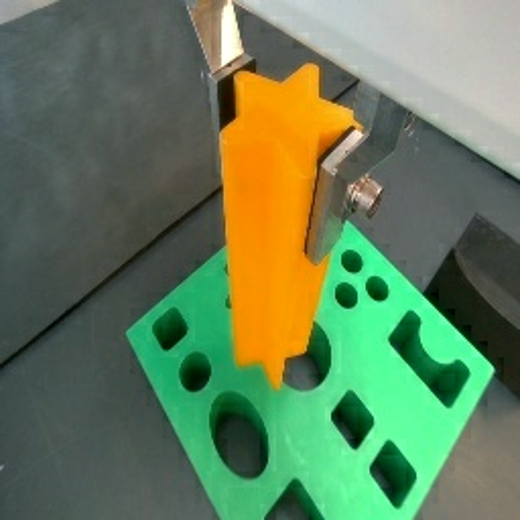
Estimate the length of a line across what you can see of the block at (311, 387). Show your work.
Real size: about 23.1 cm
Endpoints: (201, 482), (421, 295)
Apparent size = sqrt((421 - 201)^2 + (482 - 295)^2) = 289 px
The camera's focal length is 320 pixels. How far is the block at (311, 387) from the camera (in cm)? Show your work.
Depth = focal length * real size / apparent size = 320 * 23.1 / 289 = 25.6 cm
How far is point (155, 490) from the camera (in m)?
0.274
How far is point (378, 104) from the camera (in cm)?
9.6
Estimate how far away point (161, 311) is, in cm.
29.3
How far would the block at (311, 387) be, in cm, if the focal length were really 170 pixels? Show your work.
Depth = focal length * real size / apparent size = 170 * 23.1 / 289 = 13.6 cm
